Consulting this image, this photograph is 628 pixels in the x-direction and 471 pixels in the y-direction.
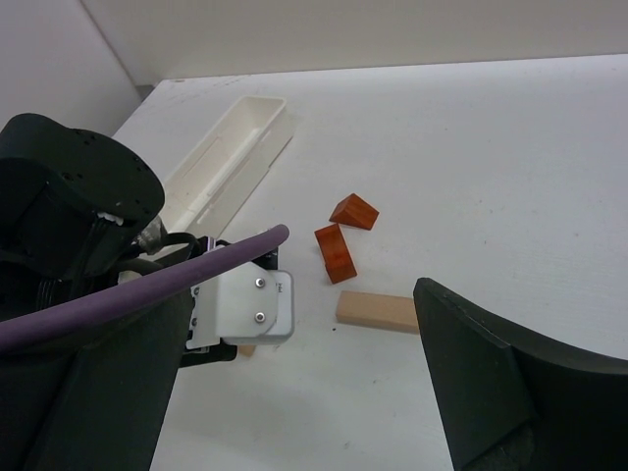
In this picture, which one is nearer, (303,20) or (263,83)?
(303,20)

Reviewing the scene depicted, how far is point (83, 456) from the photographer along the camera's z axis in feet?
0.264

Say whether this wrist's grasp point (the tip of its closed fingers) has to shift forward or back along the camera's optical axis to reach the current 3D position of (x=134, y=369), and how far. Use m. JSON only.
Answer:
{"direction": "back", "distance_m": 0.047}

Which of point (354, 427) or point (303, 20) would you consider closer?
point (354, 427)

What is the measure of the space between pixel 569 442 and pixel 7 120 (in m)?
0.917

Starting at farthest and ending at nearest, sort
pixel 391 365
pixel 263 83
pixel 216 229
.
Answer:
1. pixel 263 83
2. pixel 216 229
3. pixel 391 365

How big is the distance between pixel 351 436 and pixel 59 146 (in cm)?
30.8

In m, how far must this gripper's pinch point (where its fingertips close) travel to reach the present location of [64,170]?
0.118

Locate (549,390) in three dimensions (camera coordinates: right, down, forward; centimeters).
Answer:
(3.9, 2.5, 6.3)

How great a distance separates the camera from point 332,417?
0.351 m

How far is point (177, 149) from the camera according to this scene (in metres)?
0.690

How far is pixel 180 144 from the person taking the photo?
0.698m

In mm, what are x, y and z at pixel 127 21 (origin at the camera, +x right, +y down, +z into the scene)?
(-386, -443, 782)

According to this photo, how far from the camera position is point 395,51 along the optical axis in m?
0.635

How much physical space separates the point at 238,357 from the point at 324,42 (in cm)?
53.9

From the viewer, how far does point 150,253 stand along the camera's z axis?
24.1cm

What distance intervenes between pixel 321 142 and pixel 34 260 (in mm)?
455

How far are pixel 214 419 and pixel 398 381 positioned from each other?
0.184 m

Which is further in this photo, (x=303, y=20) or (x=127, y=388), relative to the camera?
(x=303, y=20)

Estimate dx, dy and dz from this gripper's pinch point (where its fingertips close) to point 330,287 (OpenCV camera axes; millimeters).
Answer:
(21, 35, 286)

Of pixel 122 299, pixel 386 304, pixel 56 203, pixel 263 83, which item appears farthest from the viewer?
pixel 263 83

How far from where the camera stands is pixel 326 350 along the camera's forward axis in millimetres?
391

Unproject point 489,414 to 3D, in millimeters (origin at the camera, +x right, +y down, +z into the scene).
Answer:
(39, 39, 86)

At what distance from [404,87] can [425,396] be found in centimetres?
46.9

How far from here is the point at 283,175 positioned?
1.872 feet

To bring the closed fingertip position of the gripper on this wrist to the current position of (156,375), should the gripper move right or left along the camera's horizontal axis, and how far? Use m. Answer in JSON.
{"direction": "left", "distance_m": 0.043}

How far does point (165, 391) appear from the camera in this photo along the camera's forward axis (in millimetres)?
122
